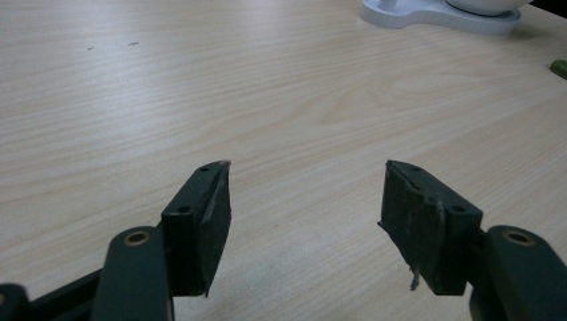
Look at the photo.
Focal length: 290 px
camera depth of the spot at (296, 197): 16.0 centimetres.
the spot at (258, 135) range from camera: 18.9 centimetres.
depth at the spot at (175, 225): 6.8 centimetres.
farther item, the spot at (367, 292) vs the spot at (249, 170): The spot at (249, 170).
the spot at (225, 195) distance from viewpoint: 9.4 centimetres.
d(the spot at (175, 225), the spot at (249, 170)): 10.1 centimetres.
